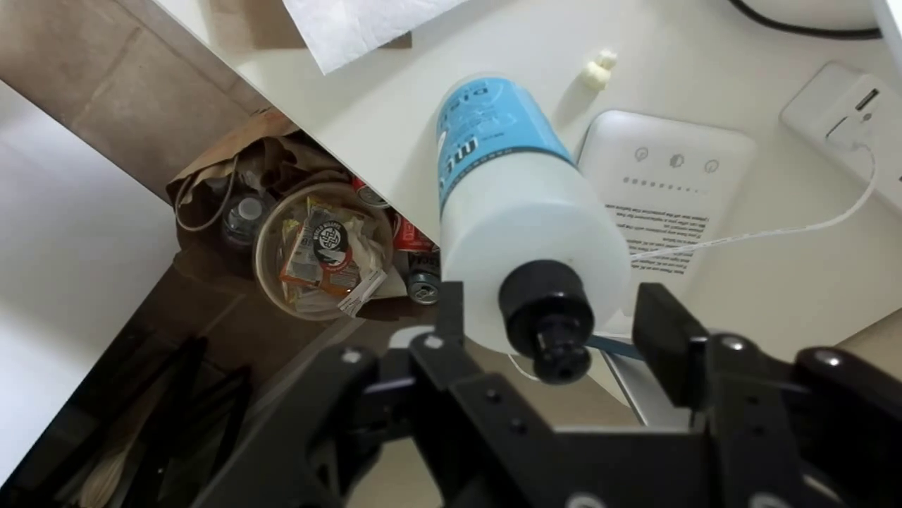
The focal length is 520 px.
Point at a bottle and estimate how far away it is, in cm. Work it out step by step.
Position in the image: (242, 219)
Edge pixels: (225, 213), (258, 228)
Size in pixels = √((258 - 225)² + (228 - 213)²) = 36 px
Physical size ≈ 4.8 cm
Distance = focal length · physical size / size in pixels = 520 · 4.8 / 36 = 69.3 cm
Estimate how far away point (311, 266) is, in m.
0.727
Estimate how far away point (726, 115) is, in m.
0.321
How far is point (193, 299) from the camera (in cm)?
127.9
